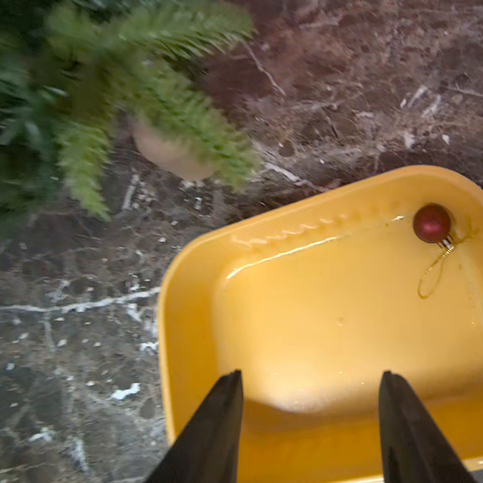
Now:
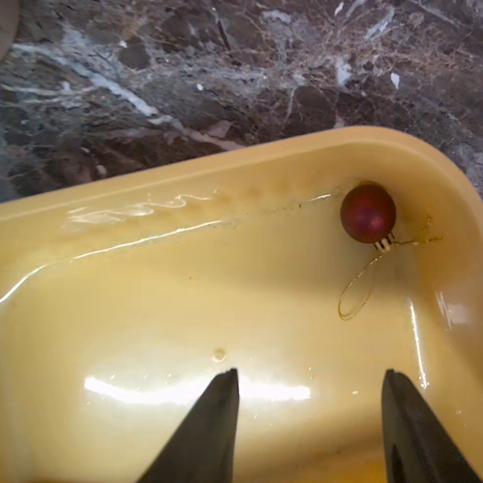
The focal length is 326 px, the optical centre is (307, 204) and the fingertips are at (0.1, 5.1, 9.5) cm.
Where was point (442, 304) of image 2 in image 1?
out of view
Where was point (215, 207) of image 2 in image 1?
[333, 228]
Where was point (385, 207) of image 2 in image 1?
[442, 219]
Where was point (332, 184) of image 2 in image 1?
[406, 208]
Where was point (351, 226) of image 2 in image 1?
[420, 232]
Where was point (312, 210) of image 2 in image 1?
[395, 226]
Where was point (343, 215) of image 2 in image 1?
[414, 226]
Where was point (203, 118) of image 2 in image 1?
[324, 178]
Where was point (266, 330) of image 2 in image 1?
[371, 306]
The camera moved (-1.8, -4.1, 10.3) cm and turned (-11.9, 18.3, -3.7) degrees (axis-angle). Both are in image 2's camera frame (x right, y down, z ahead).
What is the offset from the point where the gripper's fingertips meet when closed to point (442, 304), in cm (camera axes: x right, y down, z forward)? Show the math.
Match in image 1: out of view, so can't triangulate
Estimated depth ~ 16.1 cm
Right of the camera ~ 6.7 cm
Down from the camera ~ 4.6 cm
Offset = (right, down, depth) - fingertips = (6.7, 4.6, 16.1) - (0.1, 5.1, 9.5) = (6.6, -0.5, 6.6) cm
Between the fingers? no
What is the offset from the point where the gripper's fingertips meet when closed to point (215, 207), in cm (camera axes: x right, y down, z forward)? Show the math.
Match in image 1: (333, 228)
Lens distortion: small
With the camera's turn undone = (333, 228) rotated by (11.9, -18.3, 3.7) degrees = (227, 157)
Disparity in y = 157 - 207 = -50 px
Pixels from centre = 157 - 204 = -47 px
Depth = (focal length * move down - pixels from centre * move ahead) / disparity = (326 * (-4.1) - (-47) * 10.3) / (-50) = (-1336.6 - (-484.1)) / (-50) = -852.5 / (-50) = 17.1 cm
Right of the camera = (x - centre x) * depth / focal length = (215 - 307) * 17.1 / 326 = -4.8 cm
Down from the camera = (y - centre y) * depth / focal length = (207 - 204) * 17.1 / 326 = 0.2 cm
Offset = (right, down, depth) - fingertips = (-4.8, 0.2, 17.1) - (0.1, 5.1, 9.5) = (-4.9, -4.9, 7.6) cm
Between the fingers? no
